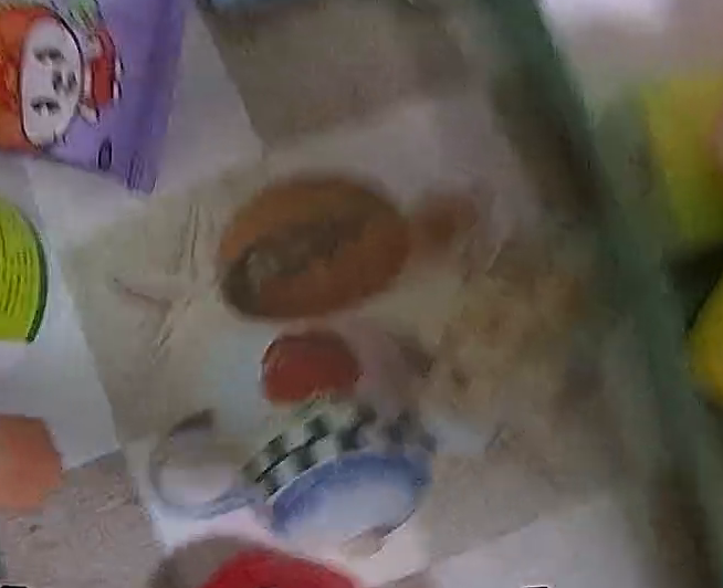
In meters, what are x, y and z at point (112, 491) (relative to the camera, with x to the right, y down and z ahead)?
(-0.068, 0.053, 0.171)

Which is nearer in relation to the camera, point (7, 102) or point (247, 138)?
point (7, 102)

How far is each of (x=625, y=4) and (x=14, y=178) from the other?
19.2 centimetres

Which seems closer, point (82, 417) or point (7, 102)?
point (7, 102)

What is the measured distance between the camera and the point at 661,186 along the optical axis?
0.161 meters

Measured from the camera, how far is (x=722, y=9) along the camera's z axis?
19.1 centimetres

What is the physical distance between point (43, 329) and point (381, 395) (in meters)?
0.096

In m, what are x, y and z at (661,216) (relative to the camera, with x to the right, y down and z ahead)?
(0.076, -0.022, 0.159)

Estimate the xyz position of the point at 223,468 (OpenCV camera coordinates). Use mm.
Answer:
(-36, 46, 173)

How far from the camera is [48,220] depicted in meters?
0.180

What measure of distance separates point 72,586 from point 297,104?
15.1 cm

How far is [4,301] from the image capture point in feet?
0.465

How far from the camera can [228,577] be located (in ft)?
0.532

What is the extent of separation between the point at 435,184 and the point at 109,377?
0.338 feet

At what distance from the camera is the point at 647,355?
0.592ft

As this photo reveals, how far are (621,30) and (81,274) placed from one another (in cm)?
17.5

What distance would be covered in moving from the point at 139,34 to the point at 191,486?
120mm

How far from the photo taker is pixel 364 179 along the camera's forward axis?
0.601 feet

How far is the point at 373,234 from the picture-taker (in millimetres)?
182

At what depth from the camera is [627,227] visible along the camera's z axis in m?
0.168
